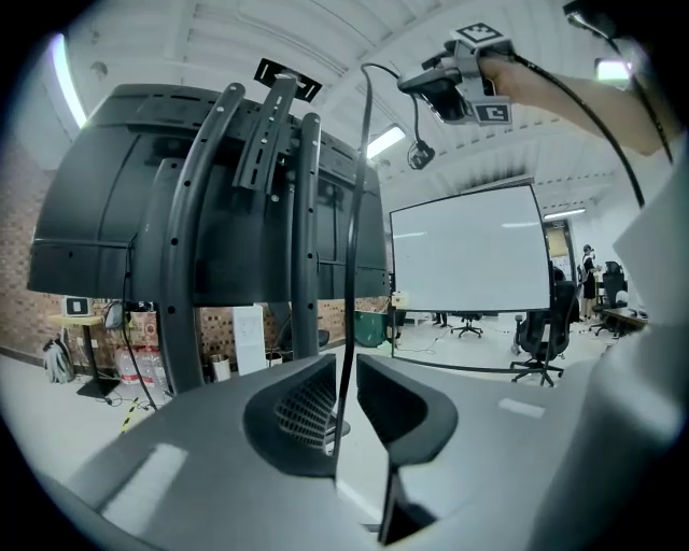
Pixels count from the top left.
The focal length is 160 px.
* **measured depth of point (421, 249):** 1.22 metres.
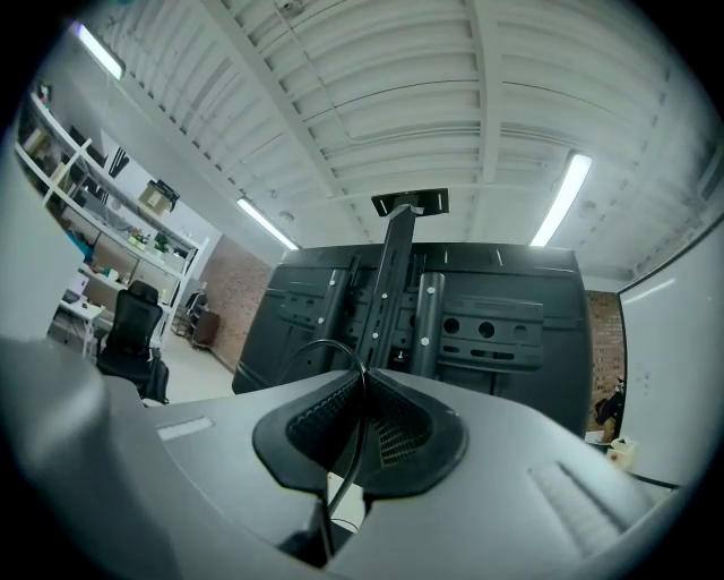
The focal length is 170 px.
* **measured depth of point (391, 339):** 0.33 metres.
